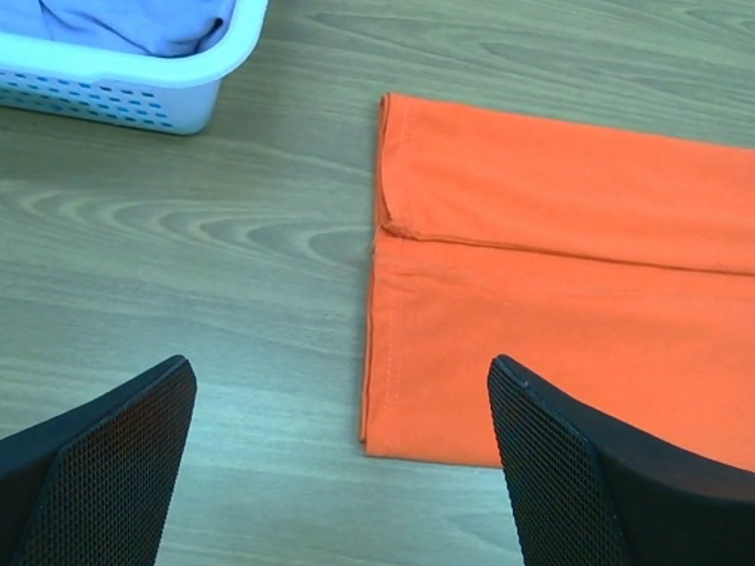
* **the orange cloth at (650, 269) side relative to gripper (left/right):** Right.
* **remaining end effector advance to the orange cloth at (650, 269):** 0.166 m.
